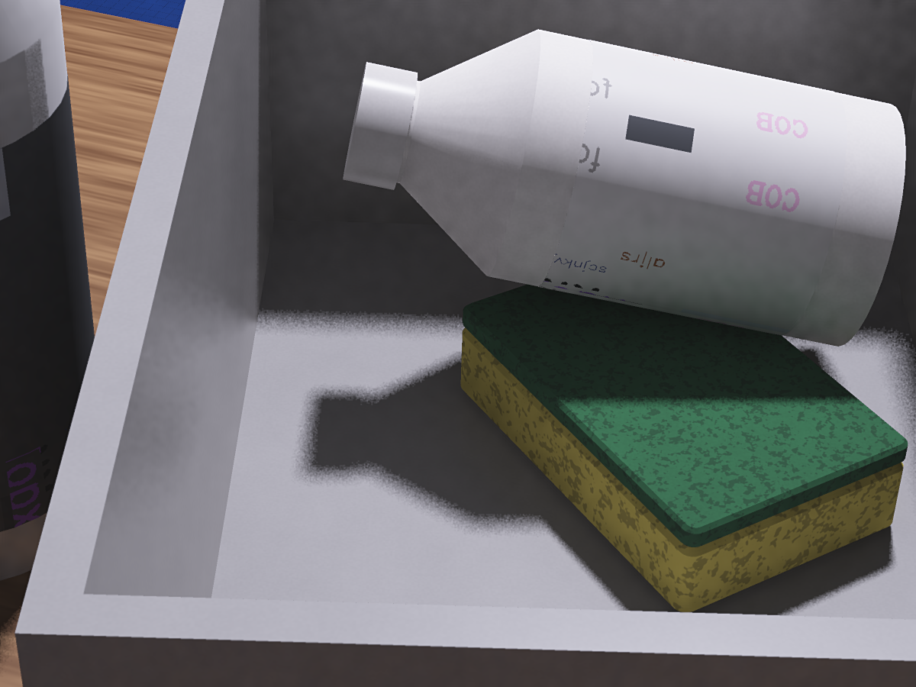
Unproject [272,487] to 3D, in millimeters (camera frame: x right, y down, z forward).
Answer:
(-46, 36, 514)

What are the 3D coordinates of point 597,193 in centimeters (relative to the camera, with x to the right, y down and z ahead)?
(3.3, -3.6, 49.0)

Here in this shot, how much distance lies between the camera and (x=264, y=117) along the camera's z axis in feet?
1.88

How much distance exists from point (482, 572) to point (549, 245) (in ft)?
0.26

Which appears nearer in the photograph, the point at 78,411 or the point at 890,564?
the point at 78,411

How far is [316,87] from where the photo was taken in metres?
0.58

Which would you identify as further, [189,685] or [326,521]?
[326,521]

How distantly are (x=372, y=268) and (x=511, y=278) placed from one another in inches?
3.44

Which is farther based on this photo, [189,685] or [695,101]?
[695,101]

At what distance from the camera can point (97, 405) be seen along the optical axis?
352 millimetres

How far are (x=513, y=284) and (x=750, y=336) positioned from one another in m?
0.09

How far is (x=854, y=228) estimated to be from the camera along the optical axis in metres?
0.49

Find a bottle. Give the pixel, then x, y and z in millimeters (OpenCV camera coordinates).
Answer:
[646,180], at (45, -39, 490)

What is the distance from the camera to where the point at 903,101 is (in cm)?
58.3

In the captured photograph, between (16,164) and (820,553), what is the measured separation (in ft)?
0.69

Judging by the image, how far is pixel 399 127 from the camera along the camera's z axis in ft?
1.64

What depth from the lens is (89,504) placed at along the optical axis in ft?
1.09

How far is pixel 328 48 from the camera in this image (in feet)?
1.89
